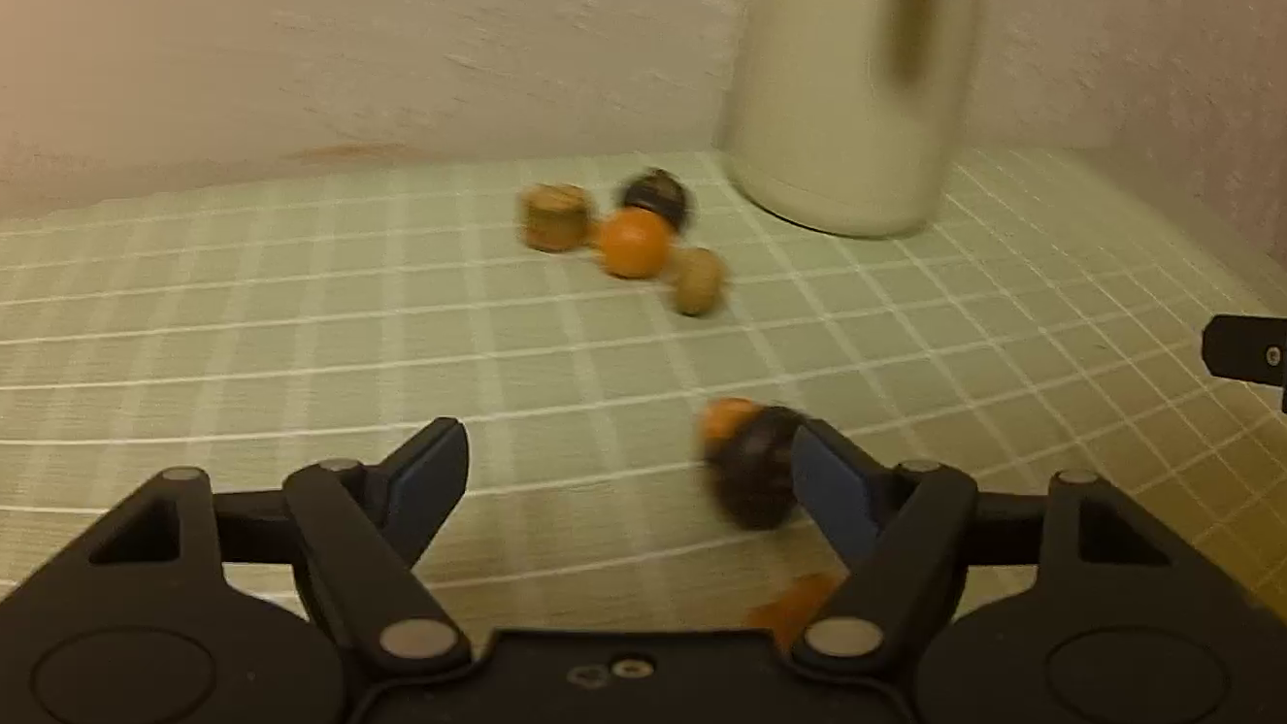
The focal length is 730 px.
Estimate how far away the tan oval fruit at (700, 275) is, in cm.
30.5
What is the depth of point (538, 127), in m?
0.444
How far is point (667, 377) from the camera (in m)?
0.276
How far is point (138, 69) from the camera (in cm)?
34.9
